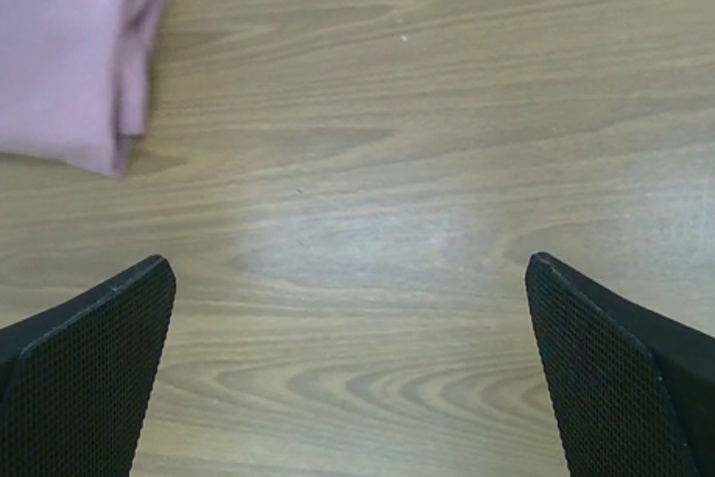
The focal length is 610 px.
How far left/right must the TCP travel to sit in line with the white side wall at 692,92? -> not in this picture
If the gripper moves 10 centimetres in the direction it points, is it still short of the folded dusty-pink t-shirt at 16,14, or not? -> yes
